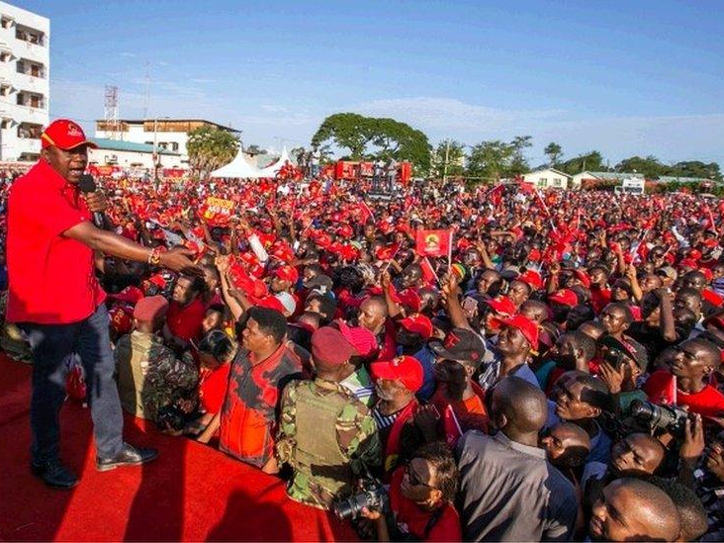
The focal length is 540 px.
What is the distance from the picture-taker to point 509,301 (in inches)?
214

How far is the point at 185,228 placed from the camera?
7.38 metres

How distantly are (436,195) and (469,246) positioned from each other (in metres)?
20.6

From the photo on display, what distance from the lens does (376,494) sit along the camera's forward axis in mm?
2372

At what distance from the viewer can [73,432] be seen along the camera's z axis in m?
3.11

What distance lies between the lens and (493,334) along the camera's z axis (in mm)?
5069

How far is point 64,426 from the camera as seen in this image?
317 cm

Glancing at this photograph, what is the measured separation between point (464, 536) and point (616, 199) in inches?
1457

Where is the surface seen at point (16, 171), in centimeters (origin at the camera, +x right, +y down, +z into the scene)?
(-1997, -578, 2937)

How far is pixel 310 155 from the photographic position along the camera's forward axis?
114 ft

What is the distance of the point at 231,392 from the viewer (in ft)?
10.3

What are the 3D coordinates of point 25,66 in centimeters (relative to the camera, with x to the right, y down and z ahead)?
(-2699, -1644, 4080)

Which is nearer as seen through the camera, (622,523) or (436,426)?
(622,523)

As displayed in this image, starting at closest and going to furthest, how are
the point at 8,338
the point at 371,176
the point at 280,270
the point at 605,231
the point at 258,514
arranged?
the point at 258,514 < the point at 8,338 < the point at 280,270 < the point at 605,231 < the point at 371,176

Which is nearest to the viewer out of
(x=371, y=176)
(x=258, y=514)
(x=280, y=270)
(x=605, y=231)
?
(x=258, y=514)

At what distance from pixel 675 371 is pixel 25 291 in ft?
13.0

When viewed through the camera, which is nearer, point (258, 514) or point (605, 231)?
point (258, 514)

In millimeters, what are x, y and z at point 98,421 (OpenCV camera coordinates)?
(-1384, 790, 2707)

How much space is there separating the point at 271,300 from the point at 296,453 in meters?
2.36

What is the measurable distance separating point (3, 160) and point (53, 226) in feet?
143

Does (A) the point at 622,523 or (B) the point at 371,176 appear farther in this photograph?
(B) the point at 371,176

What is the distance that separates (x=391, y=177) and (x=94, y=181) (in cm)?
2563

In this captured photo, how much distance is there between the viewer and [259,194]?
24716mm
